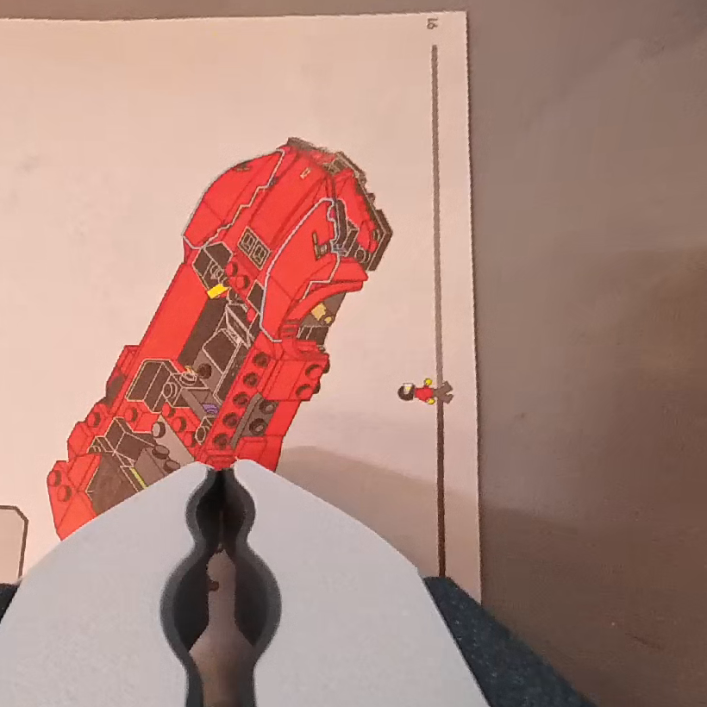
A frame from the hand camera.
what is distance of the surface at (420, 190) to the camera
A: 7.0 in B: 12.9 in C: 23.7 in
A
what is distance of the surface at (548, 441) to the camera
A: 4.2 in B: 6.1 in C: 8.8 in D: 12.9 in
B
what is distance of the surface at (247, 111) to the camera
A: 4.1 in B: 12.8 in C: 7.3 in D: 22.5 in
C
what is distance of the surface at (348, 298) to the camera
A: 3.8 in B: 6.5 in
B
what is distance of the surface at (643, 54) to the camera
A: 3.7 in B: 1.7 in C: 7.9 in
C
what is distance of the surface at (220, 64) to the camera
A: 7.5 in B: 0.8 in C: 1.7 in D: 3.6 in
A
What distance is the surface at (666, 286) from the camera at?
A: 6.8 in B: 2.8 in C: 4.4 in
A
